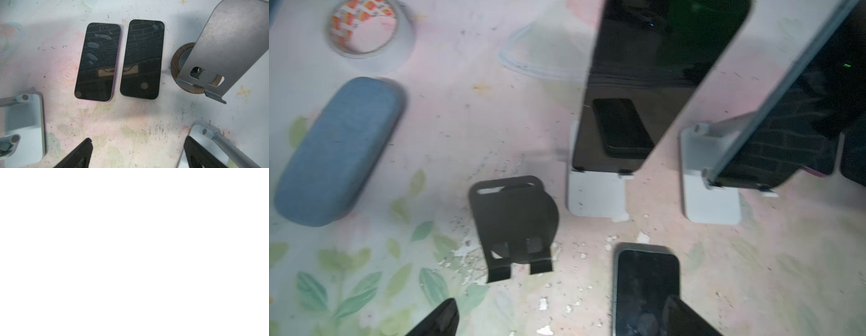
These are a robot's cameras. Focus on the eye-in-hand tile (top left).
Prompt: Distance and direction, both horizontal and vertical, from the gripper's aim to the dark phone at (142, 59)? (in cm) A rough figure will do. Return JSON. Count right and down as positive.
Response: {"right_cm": 1, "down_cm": -5}

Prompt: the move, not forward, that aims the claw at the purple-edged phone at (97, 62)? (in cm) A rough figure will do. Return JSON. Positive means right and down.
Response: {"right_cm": -7, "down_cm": -5}

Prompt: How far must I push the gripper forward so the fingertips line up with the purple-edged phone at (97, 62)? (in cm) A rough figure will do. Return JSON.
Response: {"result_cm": 12}

